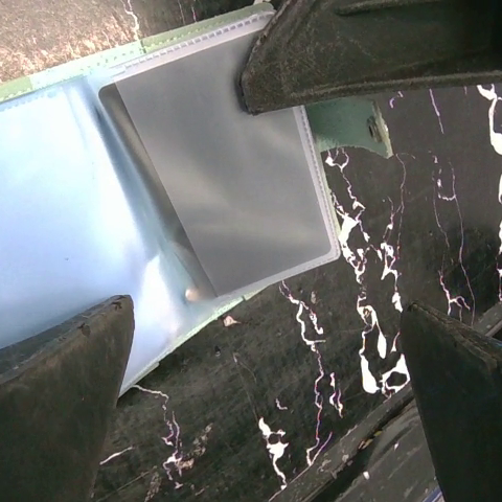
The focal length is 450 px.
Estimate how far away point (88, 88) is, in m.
0.132
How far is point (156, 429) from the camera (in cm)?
17.8
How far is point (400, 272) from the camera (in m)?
0.246
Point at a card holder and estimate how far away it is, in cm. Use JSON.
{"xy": [20, 188], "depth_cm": 11.8}
